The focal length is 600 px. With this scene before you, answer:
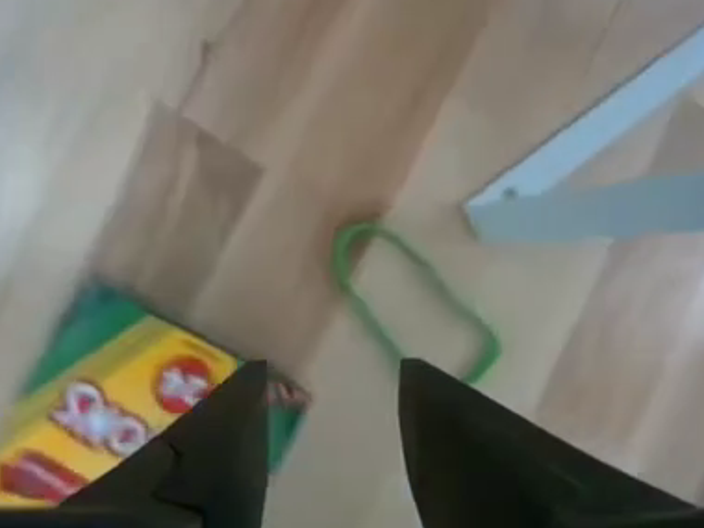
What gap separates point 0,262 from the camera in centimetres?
16.3

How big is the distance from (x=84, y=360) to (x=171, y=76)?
0.295 feet

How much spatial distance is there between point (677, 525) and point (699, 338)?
0.24 metres

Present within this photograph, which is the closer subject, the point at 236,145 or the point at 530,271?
the point at 236,145

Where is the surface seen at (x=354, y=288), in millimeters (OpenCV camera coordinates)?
(0, 8, 205)

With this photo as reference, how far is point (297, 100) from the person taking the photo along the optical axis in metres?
0.20

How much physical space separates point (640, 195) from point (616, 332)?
10.0 cm

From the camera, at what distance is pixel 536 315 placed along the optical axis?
231mm

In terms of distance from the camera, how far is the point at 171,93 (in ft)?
0.59

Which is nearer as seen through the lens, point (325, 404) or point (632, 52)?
point (325, 404)

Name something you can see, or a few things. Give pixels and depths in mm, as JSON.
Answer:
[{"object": "crayon box", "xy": [106, 430], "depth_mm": 166}]

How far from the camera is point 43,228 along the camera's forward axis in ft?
0.55

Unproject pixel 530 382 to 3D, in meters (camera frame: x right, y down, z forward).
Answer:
(0.065, 0.044, 0.230)

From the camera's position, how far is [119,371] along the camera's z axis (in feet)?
0.55

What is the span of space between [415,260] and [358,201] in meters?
0.03

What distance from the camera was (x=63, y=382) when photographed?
16.6cm

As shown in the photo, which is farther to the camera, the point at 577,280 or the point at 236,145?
the point at 577,280

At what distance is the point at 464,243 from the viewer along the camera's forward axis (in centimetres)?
22.0
